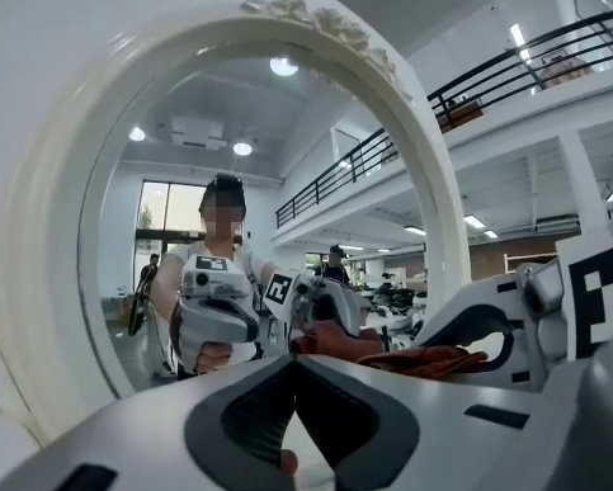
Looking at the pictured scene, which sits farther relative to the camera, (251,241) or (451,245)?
(251,241)

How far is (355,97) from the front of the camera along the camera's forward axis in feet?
0.97

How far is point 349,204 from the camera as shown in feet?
11.96

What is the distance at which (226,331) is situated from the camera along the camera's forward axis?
0.16 meters

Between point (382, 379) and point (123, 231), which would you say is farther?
point (123, 231)

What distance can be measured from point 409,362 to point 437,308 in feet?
0.74

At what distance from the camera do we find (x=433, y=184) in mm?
307

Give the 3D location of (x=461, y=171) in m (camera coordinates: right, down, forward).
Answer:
(1.846, -0.900, 1.909)

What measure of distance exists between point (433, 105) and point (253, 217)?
19.204 feet

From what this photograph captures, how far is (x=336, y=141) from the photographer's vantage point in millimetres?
4532

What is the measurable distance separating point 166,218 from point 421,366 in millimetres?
6707

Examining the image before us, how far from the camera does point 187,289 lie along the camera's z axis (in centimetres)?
18.7

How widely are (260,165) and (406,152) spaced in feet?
21.88

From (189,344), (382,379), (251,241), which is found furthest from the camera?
(251,241)

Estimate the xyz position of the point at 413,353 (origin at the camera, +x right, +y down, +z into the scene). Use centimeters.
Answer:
(8.0, 7.8, 12.0)

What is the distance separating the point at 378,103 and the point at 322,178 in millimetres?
4873

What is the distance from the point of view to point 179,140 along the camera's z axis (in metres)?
4.39

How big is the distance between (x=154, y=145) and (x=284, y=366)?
21.424 ft

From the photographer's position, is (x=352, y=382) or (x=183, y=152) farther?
(x=183, y=152)

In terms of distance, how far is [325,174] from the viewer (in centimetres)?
473.7

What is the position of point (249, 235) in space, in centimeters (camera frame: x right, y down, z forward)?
(-200.2, -37.5, 654.2)

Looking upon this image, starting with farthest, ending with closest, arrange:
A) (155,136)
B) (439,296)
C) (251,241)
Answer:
(251,241), (155,136), (439,296)

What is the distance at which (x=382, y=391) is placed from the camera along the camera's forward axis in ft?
0.19
